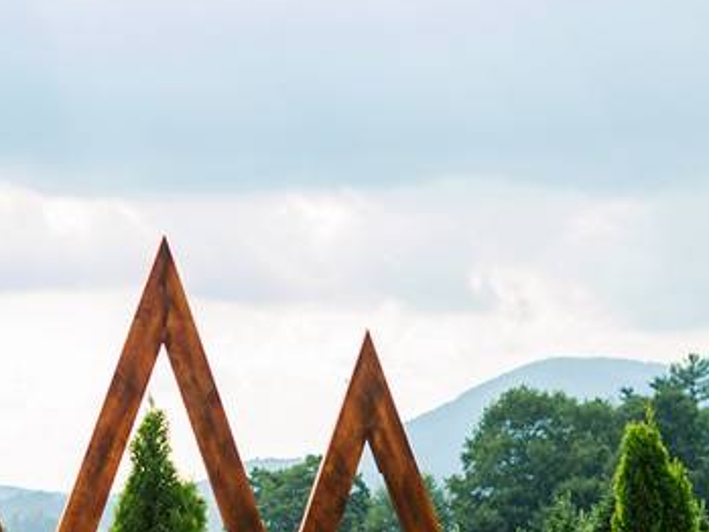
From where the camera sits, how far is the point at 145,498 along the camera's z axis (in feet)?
45.5

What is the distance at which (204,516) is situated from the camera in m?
14.0

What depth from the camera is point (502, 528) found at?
251 feet

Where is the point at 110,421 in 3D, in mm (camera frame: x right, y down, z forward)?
(-1929, 1233, 10990)

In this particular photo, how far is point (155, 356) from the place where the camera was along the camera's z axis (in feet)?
37.4

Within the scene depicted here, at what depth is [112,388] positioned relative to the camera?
11.1 meters

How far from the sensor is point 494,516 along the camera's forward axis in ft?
253

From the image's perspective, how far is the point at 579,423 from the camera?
79576 millimetres

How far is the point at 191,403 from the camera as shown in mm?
11336

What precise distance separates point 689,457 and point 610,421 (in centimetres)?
473

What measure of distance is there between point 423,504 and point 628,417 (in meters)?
72.0

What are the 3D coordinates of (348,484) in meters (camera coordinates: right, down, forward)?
(-0.06, 1.83, 11.82)

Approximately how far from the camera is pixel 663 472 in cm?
1466

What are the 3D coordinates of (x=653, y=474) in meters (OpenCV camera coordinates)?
(2.95, 2.10, 14.59)
